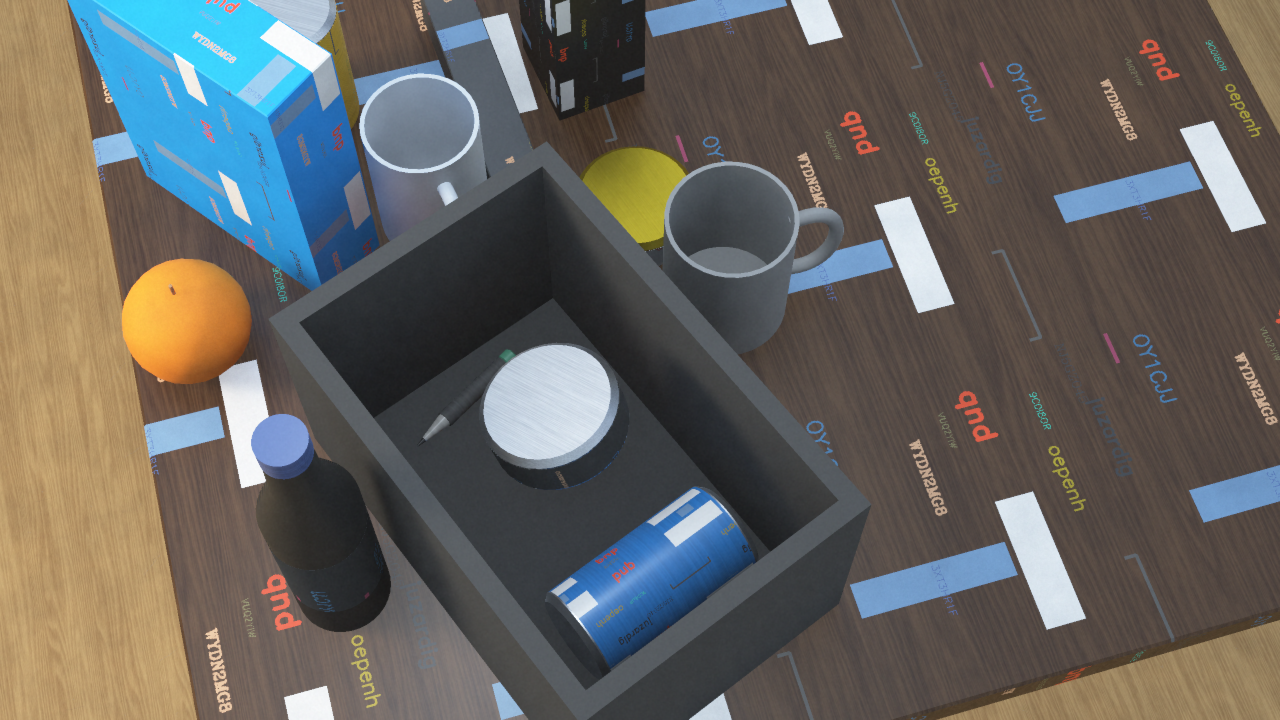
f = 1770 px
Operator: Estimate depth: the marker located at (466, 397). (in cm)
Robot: Judging by eye, the marker located at (466, 397) is 117.1 centimeters from the camera.
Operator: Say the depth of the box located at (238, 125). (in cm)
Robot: The box located at (238, 125) is at a depth of 106.0 centimeters.
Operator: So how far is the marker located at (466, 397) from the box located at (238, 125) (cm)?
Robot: Going straight from the marker located at (466, 397) to the box located at (238, 125) covers 23.6 centimeters.
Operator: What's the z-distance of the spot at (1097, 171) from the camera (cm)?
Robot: Seen from the camera, the spot at (1097, 171) lies at a depth of 127.0 centimeters.
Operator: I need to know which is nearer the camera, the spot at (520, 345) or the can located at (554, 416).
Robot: Between the can located at (554, 416) and the spot at (520, 345), the nearer to the camera turns out to be the can located at (554, 416).
